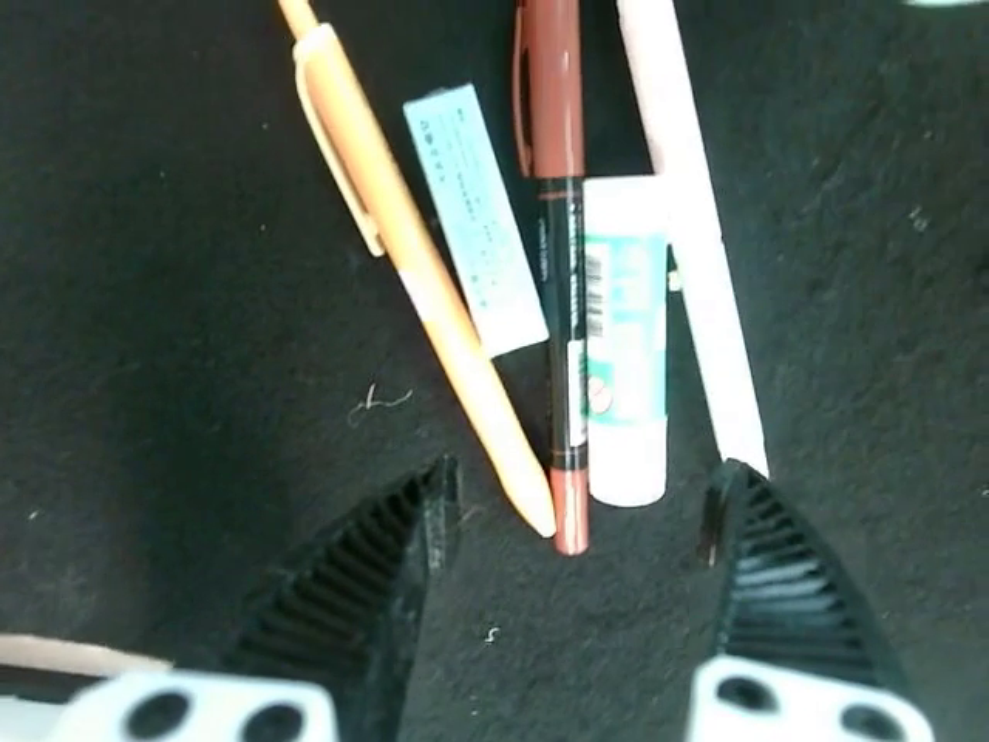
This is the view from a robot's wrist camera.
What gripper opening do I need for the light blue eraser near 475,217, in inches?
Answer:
0.7 inches.
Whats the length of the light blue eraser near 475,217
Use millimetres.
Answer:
66 millimetres.
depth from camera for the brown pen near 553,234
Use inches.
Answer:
6.8 inches.
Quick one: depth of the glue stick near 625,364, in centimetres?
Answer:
17.6 centimetres.
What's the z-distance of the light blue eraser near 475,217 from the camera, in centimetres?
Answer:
17.5 centimetres.
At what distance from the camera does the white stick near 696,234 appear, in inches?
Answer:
7.2 inches.
